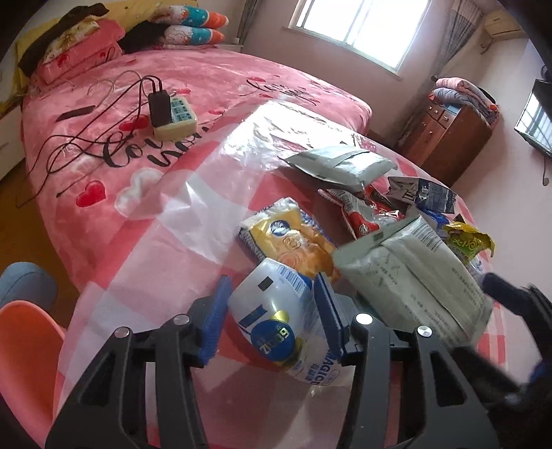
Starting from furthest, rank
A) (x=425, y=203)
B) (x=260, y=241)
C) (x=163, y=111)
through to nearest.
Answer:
(x=163, y=111) → (x=425, y=203) → (x=260, y=241)

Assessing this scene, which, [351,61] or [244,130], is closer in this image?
[244,130]

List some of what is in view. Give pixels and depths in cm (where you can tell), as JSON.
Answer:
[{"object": "orange chair", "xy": [24, 345]}, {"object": "yellow snack bag", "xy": [293, 238], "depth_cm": 14.8}, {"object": "round table", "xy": [179, 242], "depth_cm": 12.7}, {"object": "pink bed", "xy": [207, 79], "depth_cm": 63.8}, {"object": "grey printed pouch", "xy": [413, 283], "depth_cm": 11.1}, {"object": "red wrapper", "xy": [365, 214], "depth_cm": 17.1}]

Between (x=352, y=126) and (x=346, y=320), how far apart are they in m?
0.84

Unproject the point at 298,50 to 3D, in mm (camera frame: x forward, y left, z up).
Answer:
(1880, -301, 2092)

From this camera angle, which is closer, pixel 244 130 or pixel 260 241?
pixel 260 241

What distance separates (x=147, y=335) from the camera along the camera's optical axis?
0.216ft

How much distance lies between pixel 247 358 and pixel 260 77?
1011 millimetres

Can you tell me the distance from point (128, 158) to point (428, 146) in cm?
171.8

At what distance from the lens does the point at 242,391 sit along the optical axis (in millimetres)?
90

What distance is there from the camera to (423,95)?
61.66 inches

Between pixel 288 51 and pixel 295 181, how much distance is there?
2690mm

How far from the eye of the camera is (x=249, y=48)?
2.05m

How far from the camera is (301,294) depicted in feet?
0.35

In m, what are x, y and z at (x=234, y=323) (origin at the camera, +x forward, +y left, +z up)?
(0.116, 0.023, -0.059)

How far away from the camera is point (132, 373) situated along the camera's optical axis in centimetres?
4.6

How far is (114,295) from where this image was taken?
3.28 inches

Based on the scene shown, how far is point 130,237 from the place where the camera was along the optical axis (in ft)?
0.36
